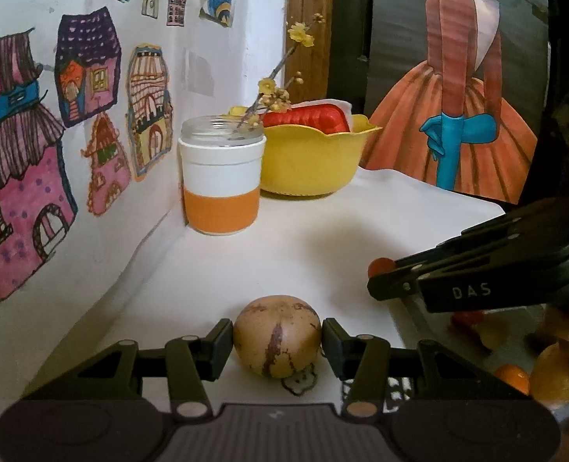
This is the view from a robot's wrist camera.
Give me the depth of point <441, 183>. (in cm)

73.9 centimetres.

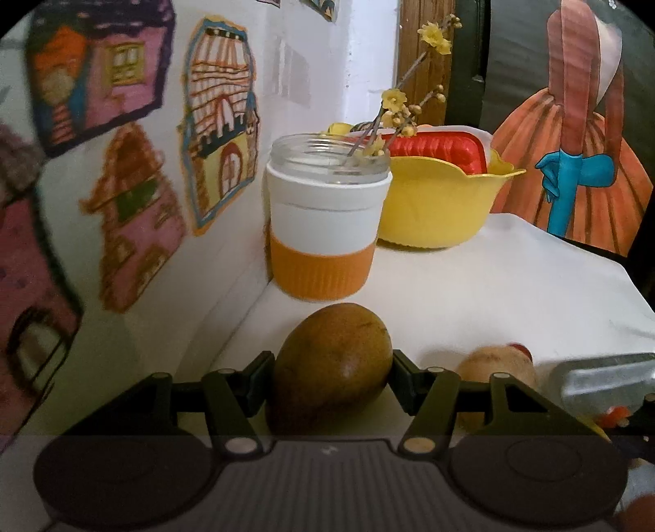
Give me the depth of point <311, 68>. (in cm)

23.1 centimetres.

